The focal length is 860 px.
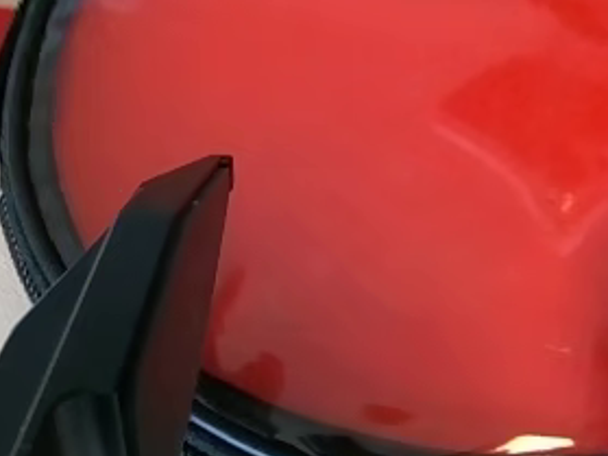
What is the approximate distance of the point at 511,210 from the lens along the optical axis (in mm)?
180

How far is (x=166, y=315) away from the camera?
0.317 feet

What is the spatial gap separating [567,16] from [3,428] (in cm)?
16.0

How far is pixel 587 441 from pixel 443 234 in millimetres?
51

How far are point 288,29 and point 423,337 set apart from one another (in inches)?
3.07

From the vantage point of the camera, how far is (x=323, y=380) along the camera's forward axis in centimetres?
17.7

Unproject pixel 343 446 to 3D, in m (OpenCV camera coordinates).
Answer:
(0.008, 0.040, 0.161)

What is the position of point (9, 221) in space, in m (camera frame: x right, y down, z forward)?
(-0.061, -0.002, 0.190)

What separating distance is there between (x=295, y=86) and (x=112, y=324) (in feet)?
0.383

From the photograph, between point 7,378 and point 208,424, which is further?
point 208,424

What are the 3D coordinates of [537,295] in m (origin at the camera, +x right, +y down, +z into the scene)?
(0.048, 0.014, 0.176)

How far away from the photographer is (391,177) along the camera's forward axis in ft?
0.616

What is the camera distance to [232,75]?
0.199 meters

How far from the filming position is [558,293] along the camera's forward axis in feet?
0.576

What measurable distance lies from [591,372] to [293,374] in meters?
0.060

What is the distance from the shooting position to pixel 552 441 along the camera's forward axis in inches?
6.54

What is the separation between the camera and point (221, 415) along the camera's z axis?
16.5cm

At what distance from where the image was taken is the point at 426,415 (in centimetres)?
17.2

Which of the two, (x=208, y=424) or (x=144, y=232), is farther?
(x=208, y=424)

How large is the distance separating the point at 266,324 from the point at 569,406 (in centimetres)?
6.4

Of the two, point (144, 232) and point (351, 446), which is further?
point (351, 446)
